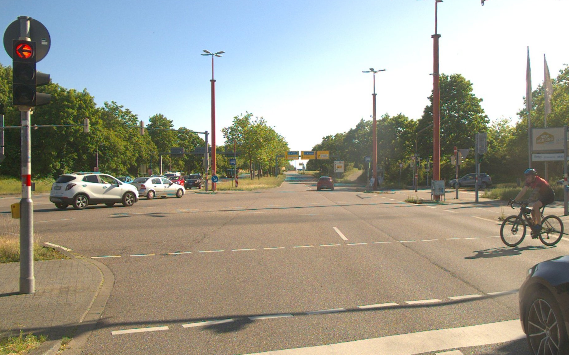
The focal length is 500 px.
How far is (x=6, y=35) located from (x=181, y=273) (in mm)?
4139

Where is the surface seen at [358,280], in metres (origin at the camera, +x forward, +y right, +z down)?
(7.58, 1.12, 1.49)

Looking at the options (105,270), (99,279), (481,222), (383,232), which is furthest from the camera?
(481,222)

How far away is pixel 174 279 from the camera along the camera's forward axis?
25.2ft

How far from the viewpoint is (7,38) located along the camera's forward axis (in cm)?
671

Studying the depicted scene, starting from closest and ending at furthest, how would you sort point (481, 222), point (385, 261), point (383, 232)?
point (385, 261), point (383, 232), point (481, 222)

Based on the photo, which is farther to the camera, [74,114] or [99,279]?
[74,114]

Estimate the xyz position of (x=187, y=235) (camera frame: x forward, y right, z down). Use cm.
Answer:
(1320, -255, 146)

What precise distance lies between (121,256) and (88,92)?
61.6 m

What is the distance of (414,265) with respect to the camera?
892 cm

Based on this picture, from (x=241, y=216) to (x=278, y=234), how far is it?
553 centimetres

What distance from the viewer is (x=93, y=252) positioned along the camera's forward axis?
1039 centimetres

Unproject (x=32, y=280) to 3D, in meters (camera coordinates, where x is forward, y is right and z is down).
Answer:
(6.66, -3.33, 1.30)

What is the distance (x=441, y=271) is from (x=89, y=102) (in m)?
64.3

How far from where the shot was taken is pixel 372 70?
54414mm

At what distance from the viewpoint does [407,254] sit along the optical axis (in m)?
10.2

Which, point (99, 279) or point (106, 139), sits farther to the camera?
point (106, 139)

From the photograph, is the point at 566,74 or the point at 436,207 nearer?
the point at 436,207

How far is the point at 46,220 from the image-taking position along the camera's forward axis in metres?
17.4

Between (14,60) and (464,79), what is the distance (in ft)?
216

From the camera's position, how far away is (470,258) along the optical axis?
31.7 feet

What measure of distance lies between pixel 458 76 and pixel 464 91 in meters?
3.93

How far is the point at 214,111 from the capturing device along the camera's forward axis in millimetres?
47982
